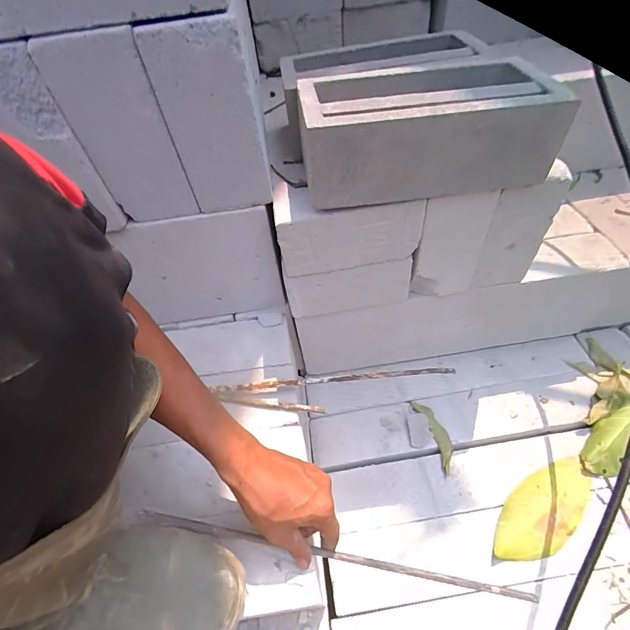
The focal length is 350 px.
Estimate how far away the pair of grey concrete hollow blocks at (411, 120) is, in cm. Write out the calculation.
Edges: (298, 135), (579, 100)
Real size ≈ 40.1 cm
Size in pixels = √((579 − 298)² + (135 − 100)²) = 283 px
Depth = focal length × real size ÷ size in pixels = 350 × 40.1 ÷ 283 = 49.6 cm
